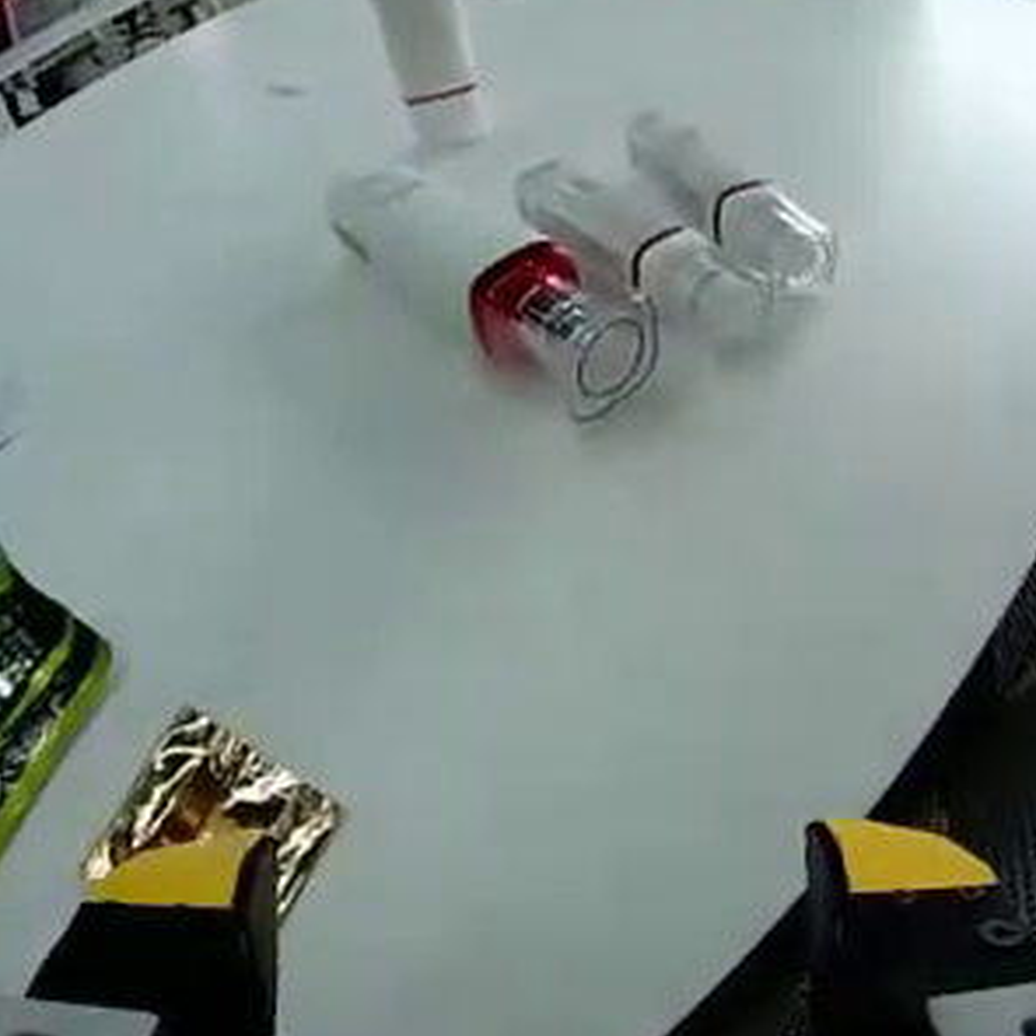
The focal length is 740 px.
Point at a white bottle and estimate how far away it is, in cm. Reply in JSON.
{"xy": [470, 264], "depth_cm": 23.6}
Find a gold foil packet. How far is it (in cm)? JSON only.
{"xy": [204, 785], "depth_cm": 17.6}
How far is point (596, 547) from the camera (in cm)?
20.6
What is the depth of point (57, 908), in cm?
15.5
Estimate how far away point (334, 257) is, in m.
0.322
